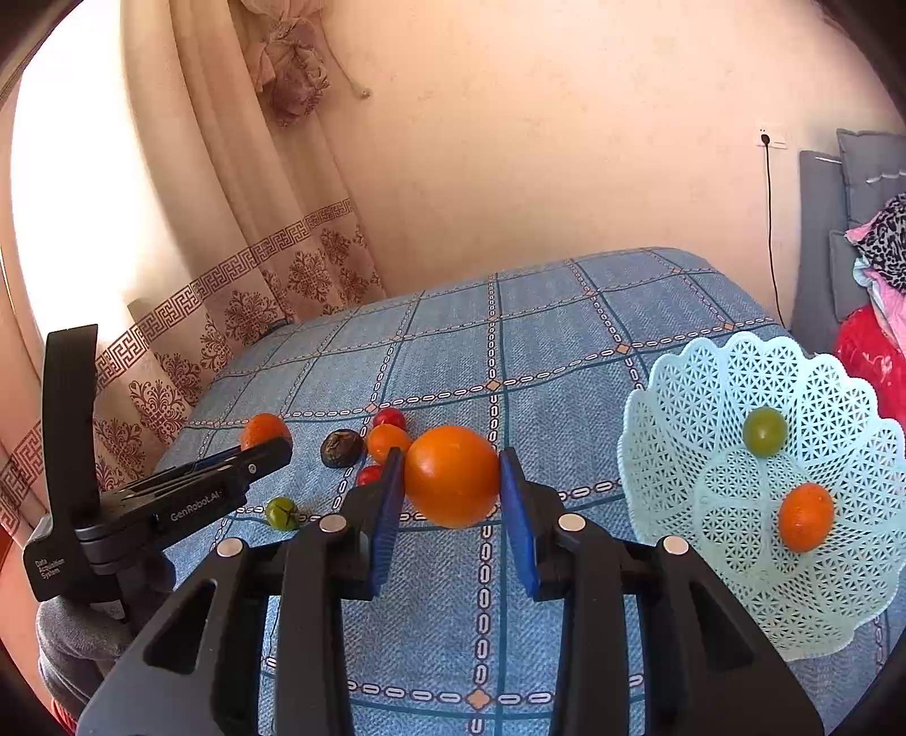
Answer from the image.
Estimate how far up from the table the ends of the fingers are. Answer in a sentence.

I'd estimate 0.101 m.

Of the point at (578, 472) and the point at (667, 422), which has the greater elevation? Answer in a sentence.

The point at (667, 422) is higher.

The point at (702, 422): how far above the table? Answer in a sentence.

Its height is 0.019 m.

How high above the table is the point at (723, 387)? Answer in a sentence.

Its height is 0.030 m.

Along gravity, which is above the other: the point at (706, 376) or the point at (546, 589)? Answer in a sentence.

The point at (546, 589) is higher.

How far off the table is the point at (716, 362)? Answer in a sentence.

Its height is 0.044 m.

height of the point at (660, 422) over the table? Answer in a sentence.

It's 0.037 m up.

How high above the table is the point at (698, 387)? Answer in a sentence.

It's 0.034 m up.

